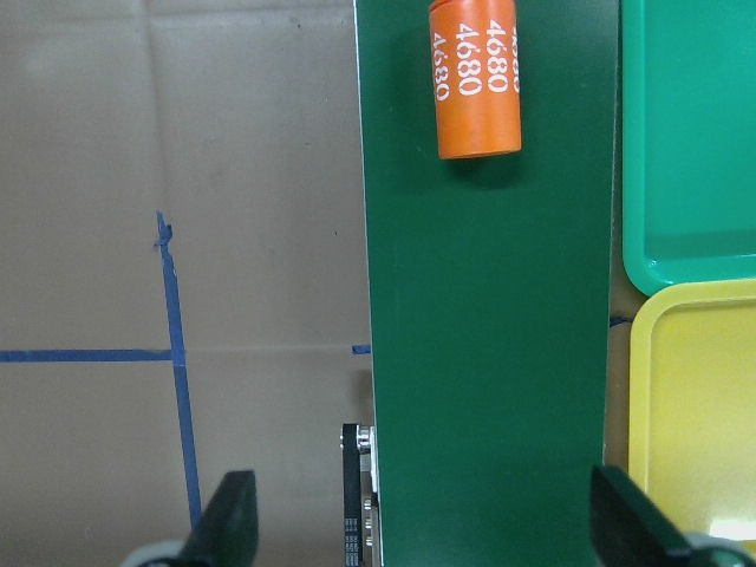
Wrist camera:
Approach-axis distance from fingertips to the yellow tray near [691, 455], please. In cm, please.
Approximately 25.8 centimeters.

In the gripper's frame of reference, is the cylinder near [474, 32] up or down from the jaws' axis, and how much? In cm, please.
Up: 17.4 centimeters.

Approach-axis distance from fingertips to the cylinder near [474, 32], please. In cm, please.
Approximately 13.1 centimeters.

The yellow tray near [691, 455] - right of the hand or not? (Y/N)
Y.

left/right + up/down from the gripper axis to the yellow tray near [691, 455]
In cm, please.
Right: 23.1 centimeters, then down: 10.1 centimeters.

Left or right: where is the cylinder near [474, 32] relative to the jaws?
Right.

